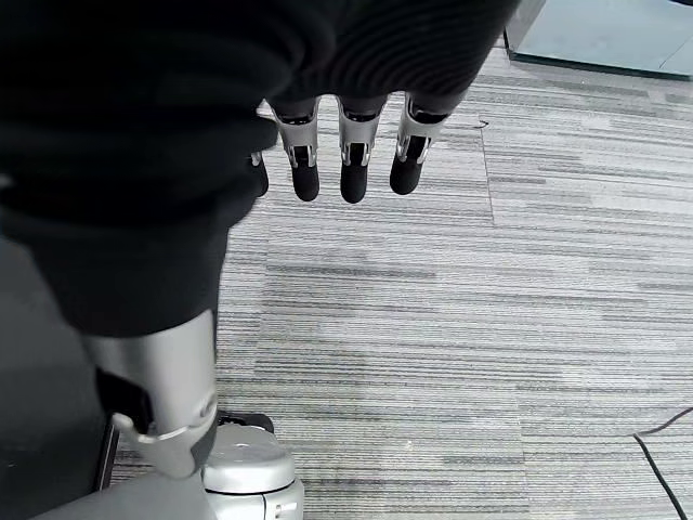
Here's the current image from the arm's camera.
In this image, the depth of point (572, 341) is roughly 62.1 centimetres.
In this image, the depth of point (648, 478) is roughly 55.5 centimetres.
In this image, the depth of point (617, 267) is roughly 67.6 centimetres.
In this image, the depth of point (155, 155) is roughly 4.6 centimetres.
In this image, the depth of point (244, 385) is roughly 55.9 centimetres.
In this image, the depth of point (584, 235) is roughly 69.3 centimetres.
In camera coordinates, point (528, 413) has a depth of 57.6 centimetres.
